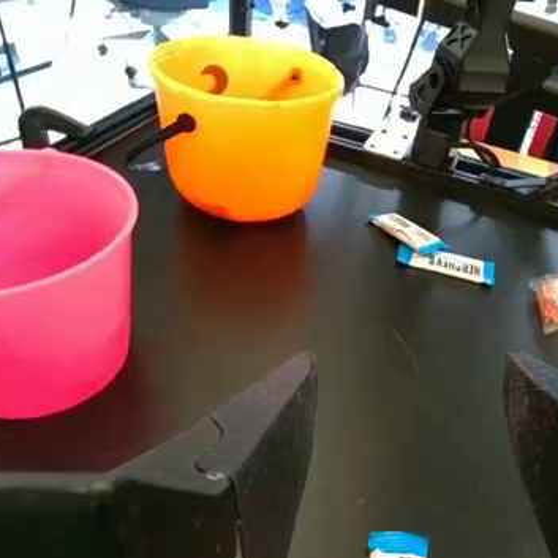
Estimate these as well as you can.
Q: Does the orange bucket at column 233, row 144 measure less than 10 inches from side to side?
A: Yep
